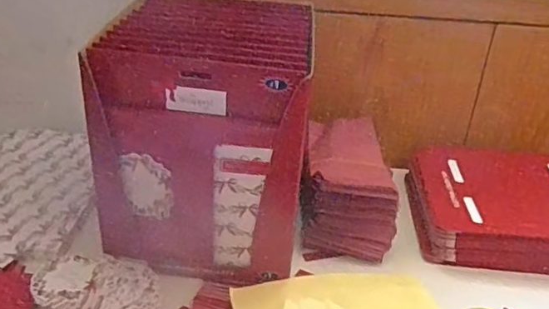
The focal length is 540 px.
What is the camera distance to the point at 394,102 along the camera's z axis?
2.618 feet

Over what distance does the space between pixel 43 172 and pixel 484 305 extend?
0.565 m

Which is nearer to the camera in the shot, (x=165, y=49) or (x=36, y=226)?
(x=165, y=49)

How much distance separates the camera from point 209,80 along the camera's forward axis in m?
0.518

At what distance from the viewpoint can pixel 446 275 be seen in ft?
2.004

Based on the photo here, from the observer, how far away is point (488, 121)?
80.9 cm

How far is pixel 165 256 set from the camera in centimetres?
56.4

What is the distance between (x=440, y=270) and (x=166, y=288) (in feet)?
1.016

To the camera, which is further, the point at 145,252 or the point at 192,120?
the point at 145,252

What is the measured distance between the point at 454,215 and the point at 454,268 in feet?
0.204

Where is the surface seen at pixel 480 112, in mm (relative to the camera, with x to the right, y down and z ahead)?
(304, -60, 805)

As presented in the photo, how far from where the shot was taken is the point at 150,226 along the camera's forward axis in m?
0.548

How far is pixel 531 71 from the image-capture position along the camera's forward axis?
78.8 centimetres

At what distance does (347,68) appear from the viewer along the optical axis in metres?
0.765

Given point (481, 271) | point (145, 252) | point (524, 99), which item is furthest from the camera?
point (524, 99)

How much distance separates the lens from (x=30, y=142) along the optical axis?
2.531 ft

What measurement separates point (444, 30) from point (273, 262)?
1.375 ft

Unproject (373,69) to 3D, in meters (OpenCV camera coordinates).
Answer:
(0.139, -0.119, 0.775)

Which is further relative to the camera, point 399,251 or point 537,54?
point 537,54

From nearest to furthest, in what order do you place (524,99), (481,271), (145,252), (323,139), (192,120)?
(192,120)
(145,252)
(481,271)
(323,139)
(524,99)

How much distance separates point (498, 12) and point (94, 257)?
60.5cm

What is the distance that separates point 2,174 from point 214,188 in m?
0.345

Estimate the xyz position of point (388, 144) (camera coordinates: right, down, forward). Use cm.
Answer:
(17.2, -1.4, 81.7)
